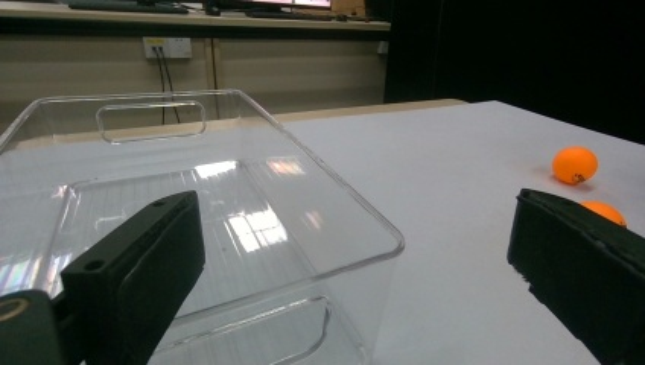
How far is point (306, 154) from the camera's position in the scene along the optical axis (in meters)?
0.19

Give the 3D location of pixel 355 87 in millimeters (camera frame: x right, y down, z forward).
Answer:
(186, -516, 1798)

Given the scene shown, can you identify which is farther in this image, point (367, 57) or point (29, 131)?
point (367, 57)

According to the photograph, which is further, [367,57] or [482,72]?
[367,57]

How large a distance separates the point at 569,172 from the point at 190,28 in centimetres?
136.3

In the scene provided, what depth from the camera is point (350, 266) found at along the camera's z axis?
0.12 meters

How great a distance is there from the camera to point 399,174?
35.0cm

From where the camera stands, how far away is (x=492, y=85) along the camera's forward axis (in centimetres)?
111.2

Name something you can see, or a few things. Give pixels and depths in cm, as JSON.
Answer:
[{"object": "bin", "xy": [228, 221], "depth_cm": 25.7}]

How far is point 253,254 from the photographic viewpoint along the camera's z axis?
0.743ft

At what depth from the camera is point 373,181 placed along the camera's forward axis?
1.089 ft

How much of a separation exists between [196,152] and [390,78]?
1.24 m

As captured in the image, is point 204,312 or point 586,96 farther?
point 586,96

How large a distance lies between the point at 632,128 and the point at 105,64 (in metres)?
1.65

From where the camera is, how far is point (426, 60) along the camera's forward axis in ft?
4.51

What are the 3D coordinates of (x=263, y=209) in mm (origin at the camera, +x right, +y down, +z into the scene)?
(-48, 23, 275)

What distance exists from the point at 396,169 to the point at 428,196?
5.9 cm

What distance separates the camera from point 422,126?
494mm
